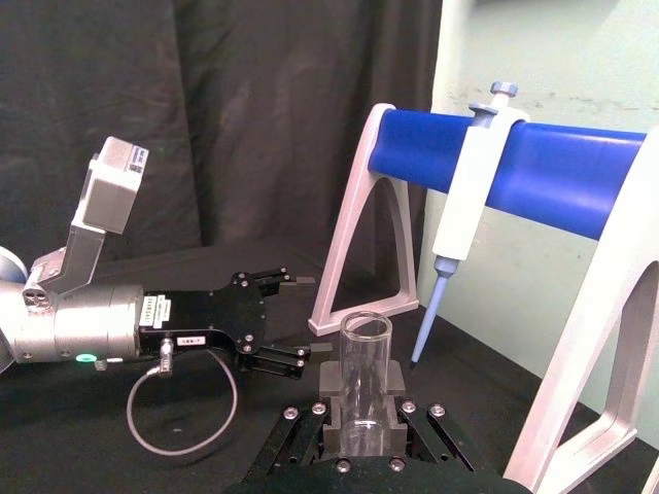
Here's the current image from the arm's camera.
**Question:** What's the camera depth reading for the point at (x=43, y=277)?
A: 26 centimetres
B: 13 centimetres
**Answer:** A

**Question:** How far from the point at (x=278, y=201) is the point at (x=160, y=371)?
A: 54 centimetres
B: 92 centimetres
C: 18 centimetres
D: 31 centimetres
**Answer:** A

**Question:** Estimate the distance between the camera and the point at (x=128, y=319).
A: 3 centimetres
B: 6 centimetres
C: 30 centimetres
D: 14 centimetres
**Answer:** C

